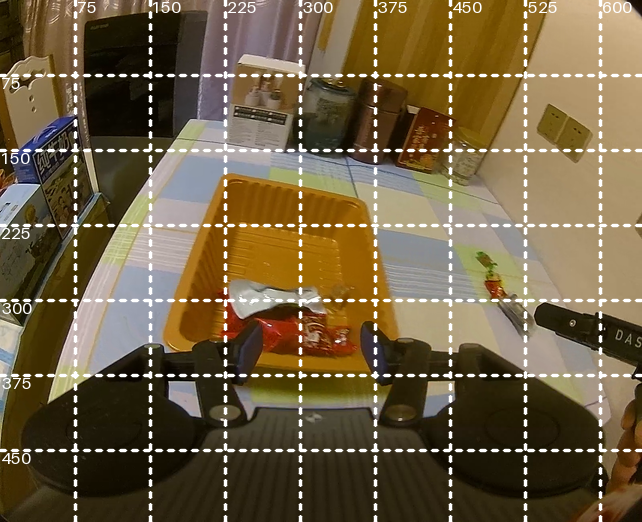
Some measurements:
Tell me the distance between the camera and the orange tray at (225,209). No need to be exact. 378 millimeters
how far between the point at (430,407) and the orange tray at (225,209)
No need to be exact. 352 millimeters
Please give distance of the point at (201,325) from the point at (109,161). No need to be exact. 824 millimeters
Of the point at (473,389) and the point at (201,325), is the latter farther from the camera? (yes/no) yes
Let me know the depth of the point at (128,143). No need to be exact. 744 millimeters
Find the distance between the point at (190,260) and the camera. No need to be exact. 283 millimeters
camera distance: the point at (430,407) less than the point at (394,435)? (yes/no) no
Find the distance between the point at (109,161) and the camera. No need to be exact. 774 millimeters
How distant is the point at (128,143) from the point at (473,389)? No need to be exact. 980 millimeters
